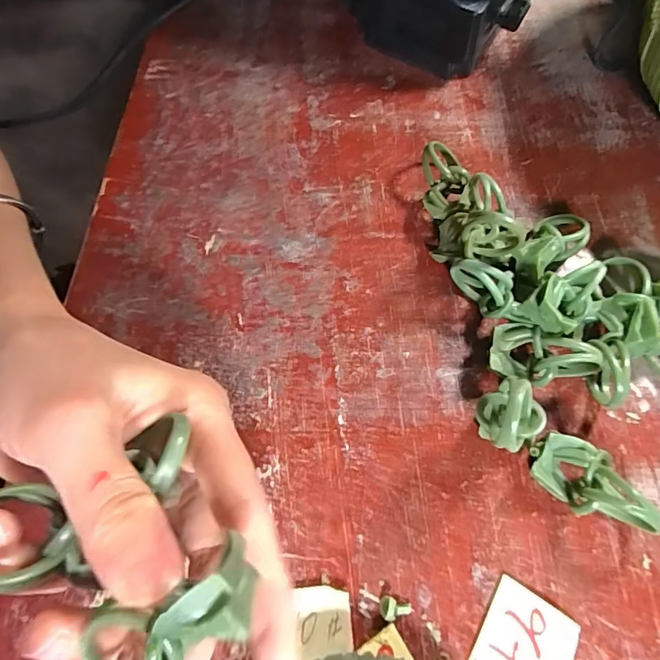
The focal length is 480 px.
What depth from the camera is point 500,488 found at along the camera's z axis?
19.8cm

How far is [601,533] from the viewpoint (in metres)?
0.191

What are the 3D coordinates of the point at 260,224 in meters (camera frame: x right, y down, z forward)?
(-0.034, -0.056, 0.241)

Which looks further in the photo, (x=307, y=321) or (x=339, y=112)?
(x=339, y=112)

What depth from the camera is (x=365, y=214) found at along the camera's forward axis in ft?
0.787

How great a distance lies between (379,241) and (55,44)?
1740 mm

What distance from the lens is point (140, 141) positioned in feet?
0.856

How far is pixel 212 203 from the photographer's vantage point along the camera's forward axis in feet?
0.809

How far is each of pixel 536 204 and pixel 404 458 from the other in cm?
14.6

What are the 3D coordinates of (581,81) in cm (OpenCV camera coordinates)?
(15.6, -15.5, 26.1)

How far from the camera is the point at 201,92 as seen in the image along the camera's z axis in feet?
0.886

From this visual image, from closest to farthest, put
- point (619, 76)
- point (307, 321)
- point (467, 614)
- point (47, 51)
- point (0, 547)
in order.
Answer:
1. point (0, 547)
2. point (467, 614)
3. point (307, 321)
4. point (619, 76)
5. point (47, 51)

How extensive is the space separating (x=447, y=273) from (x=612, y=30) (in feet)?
0.685

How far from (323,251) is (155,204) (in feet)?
0.300

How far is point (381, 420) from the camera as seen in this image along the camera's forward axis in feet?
0.686

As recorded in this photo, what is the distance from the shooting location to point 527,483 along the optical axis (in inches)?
7.78

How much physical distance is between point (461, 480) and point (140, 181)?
21.3 centimetres

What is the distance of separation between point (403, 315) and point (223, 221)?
104mm

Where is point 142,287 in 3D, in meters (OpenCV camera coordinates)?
(-0.087, -0.023, 0.235)

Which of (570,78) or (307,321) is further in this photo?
(570,78)

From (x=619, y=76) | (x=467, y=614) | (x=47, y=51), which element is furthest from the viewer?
(x=47, y=51)

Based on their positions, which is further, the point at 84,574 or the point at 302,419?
the point at 302,419

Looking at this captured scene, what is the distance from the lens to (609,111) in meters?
0.253
